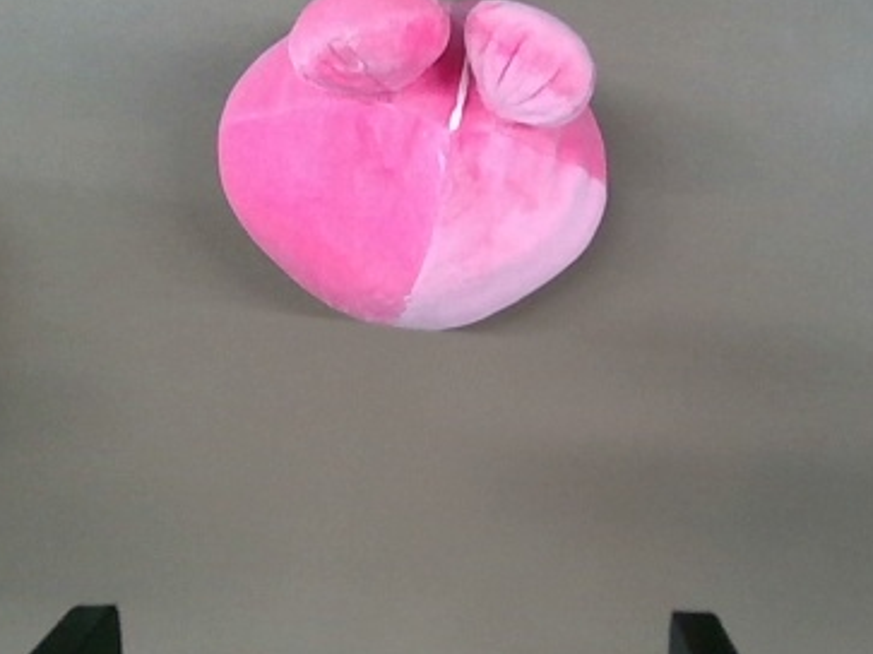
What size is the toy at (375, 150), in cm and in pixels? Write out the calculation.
Physical size ≈ 17.9 cm
Opposite edges: (220, 123), (603, 190)
Apparent size = sqrt((603 - 220)^2 + (190 - 123)^2) = 389 px
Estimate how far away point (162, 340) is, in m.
0.535
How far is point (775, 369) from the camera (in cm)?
54.8
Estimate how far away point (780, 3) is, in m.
0.504
